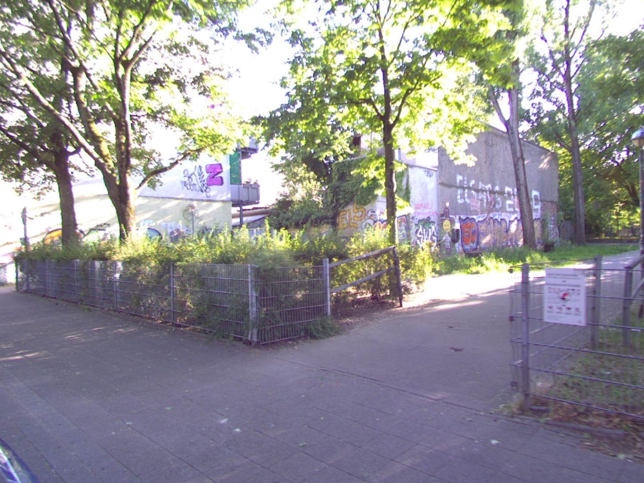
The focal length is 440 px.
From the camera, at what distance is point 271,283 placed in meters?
6.20

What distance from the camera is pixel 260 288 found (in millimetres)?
6047

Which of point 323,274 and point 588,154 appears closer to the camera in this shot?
point 323,274

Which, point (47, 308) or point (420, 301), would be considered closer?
point (420, 301)

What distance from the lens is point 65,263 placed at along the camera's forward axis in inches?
468

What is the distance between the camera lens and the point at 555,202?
34.8 metres

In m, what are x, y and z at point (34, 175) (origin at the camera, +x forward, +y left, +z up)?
(17.33, 10.91, 2.47)

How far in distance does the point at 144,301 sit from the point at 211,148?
5.48 metres

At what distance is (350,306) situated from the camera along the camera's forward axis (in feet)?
27.4

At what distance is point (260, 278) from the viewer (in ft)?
19.9

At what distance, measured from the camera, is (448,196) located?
22.8m

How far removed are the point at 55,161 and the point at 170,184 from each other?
32.3 ft

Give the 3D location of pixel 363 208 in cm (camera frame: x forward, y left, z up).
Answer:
(1858, -180, 135)

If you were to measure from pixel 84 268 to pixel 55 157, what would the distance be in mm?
5500

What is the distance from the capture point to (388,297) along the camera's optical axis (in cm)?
1001

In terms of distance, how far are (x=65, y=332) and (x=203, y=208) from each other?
58.4ft

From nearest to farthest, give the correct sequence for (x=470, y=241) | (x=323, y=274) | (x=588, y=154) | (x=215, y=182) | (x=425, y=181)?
(x=323, y=274), (x=425, y=181), (x=470, y=241), (x=215, y=182), (x=588, y=154)

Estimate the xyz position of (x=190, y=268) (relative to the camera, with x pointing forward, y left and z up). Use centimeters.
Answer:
(722, 211, -42)

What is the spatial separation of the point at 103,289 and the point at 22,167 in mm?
10011

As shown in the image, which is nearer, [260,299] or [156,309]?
[260,299]

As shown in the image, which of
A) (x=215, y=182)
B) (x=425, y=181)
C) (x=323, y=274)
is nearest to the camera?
(x=323, y=274)

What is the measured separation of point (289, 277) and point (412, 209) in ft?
16.8

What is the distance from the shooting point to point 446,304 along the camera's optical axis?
9.30m
